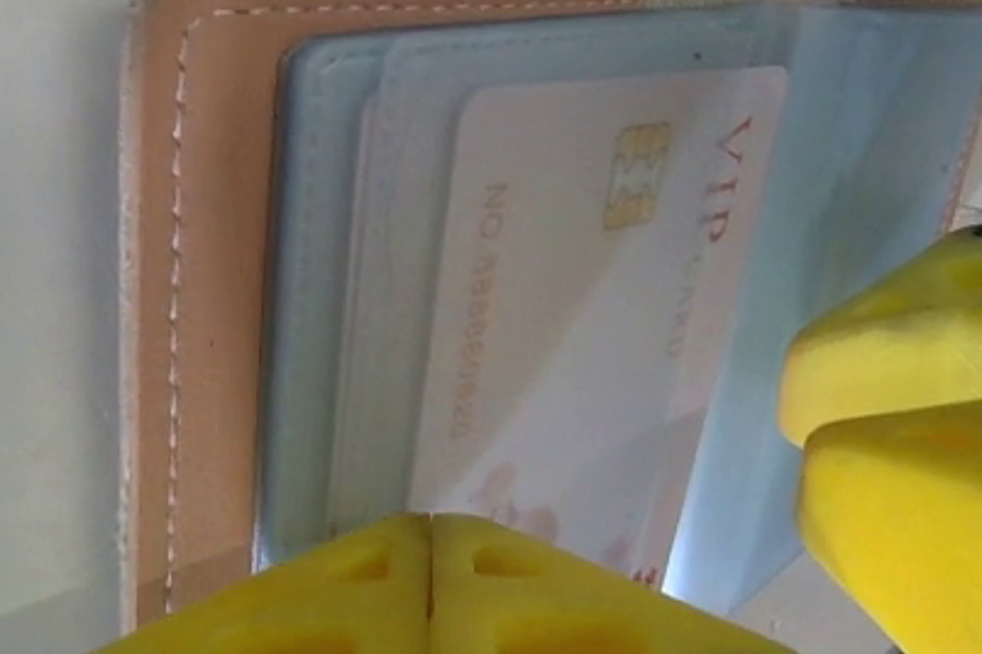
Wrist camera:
the white credit card near (602, 196) horizontal side vs hand: Right
jaw tips to the white credit card near (602, 196) forward along the gripper's axis: 3 cm
